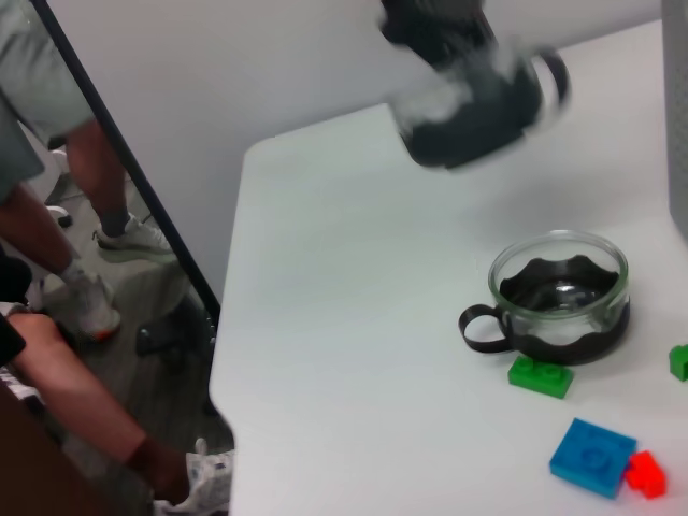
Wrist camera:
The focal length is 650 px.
Operator: How wide should I open the fingers to get around the green block at (545, 378)? Tell me briefly.
Robot: Maybe 1.6 centimeters.
Operator: Report the point-to-point distance between the blue square block at (591, 457) and the white sneaker at (209, 470). Tell me briefly.
Robot: That's roughly 96.3 centimeters.
Operator: What is the depth value of the blue square block at (591, 457)? Tell me briefly.
Robot: It's roughly 31.7 centimeters from the lens.
Operator: What's the end-to-end length of the green block at (545, 378)? Tell me briefly.
Robot: 3.2 centimeters, roughly.
Operator: Which has the larger depth value, the white sneaker at (209, 470) or the green block at (545, 378)? Tell me briefly.
Robot: I think the white sneaker.
